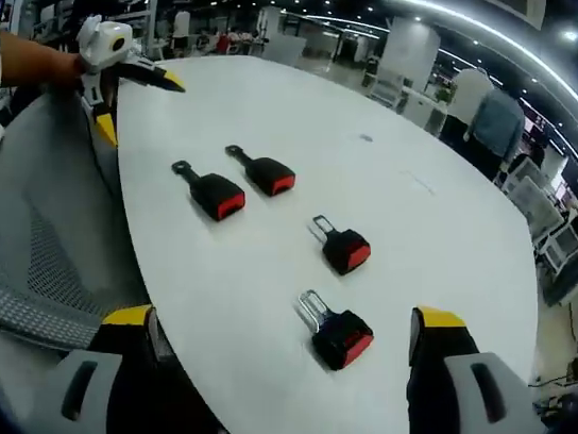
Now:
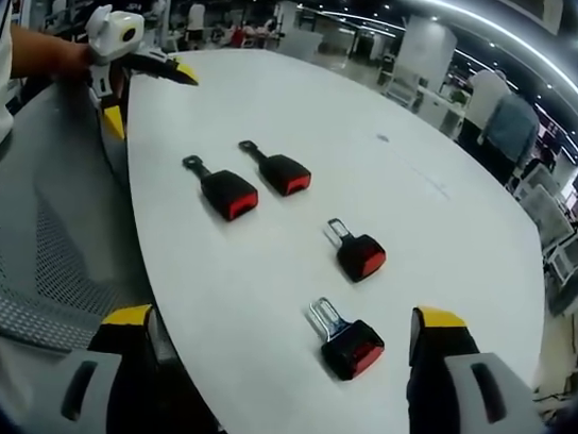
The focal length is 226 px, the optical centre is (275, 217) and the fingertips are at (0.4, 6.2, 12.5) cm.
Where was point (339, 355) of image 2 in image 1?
[329, 345]
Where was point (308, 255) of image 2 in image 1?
[294, 251]
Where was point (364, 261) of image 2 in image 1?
[350, 254]
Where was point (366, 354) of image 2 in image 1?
[355, 343]
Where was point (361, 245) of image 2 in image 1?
[346, 239]
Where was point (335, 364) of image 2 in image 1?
[325, 354]
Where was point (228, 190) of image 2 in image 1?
[216, 193]
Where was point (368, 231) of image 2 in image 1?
[352, 226]
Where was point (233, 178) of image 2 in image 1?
[220, 180]
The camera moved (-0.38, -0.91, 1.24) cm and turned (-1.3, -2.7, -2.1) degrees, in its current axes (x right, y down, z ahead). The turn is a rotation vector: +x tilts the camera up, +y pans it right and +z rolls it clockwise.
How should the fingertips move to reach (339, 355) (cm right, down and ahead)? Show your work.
Match in image 1: (329, 345)
Lens distortion: too large to triangulate
Estimated depth ≈ 17.8 cm
Right of the camera ≈ 6.1 cm
Down from the camera ≈ 13.1 cm
Offset = (right, down, depth) - fingertips = (6.1, 13.1, 17.8) - (0.4, 6.2, 12.5) = (5.7, 6.9, 5.3) cm
Between the fingers? no
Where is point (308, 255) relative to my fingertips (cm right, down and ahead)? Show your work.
Match in image 1: (294, 251)
Lens distortion: small
Corrected for the turn = (294, 251) rotated by (1.3, 2.7, 2.1) degrees = (304, 247)
Shift in y = 247 - 255 = -8 px, too small to triangulate
Estimated depth ≈ 28.7 cm
Right of the camera ≈ 4.4 cm
Down from the camera ≈ 5.0 cm
Offset = (right, down, depth) - fingertips = (4.4, 5.0, 28.7) - (0.4, 6.2, 12.5) = (4.0, -1.2, 16.2) cm
Between the fingers? no
